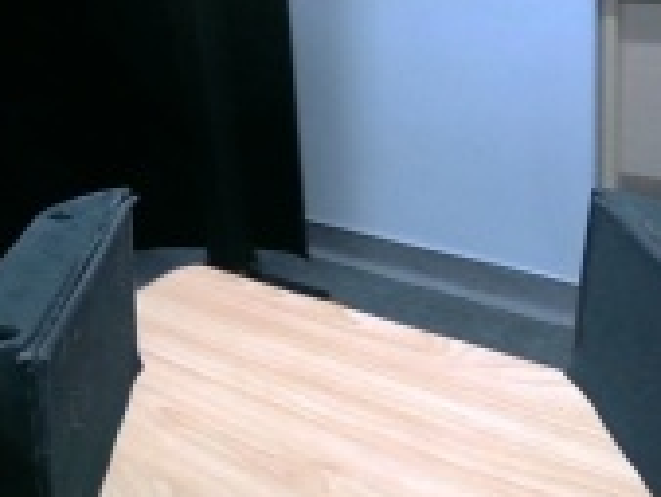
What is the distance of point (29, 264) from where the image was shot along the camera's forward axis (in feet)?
0.27

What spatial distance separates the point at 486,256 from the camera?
1875 mm

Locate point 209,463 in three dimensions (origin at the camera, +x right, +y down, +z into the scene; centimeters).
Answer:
(-7.9, 13.9, 55.7)

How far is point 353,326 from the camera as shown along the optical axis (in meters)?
0.69

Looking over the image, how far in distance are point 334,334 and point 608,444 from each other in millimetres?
231

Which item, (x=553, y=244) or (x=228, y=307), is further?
(x=553, y=244)

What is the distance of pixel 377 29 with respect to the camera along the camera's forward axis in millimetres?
1813

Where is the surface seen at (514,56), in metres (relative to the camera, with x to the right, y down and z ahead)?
(0.354, -0.372, 1.645)

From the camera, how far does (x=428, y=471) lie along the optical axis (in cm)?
53.0

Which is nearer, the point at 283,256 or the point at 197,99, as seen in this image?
the point at 197,99

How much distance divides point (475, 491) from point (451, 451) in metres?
0.04

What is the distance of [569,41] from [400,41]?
372mm

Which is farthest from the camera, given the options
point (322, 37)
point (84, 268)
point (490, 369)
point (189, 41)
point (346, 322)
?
point (322, 37)

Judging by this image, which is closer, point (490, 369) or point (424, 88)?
point (490, 369)

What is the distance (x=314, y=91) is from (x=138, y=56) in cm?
41.6

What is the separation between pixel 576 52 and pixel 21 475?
1614 mm

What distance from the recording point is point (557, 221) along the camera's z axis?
68.25 inches

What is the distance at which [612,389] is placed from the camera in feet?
0.32

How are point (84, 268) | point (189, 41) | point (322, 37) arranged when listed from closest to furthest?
point (84, 268), point (189, 41), point (322, 37)

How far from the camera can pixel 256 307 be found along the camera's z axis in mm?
742

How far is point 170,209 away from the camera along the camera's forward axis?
200.2 cm

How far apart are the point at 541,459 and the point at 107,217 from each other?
0.48m

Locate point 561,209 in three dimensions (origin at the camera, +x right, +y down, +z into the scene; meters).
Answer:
(0.458, -0.080, 1.719)
